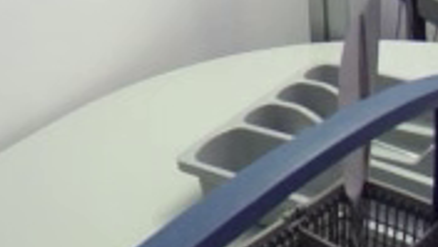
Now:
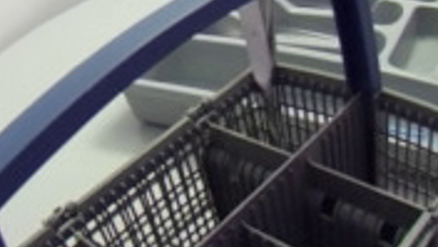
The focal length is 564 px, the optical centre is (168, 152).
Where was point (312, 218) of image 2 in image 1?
out of view
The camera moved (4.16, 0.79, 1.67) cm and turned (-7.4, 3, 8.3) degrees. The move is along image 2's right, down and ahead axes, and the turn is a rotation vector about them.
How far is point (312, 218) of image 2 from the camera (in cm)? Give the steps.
Match in image 1: out of view, so can't triangulate
Depth ≈ 28.4 cm
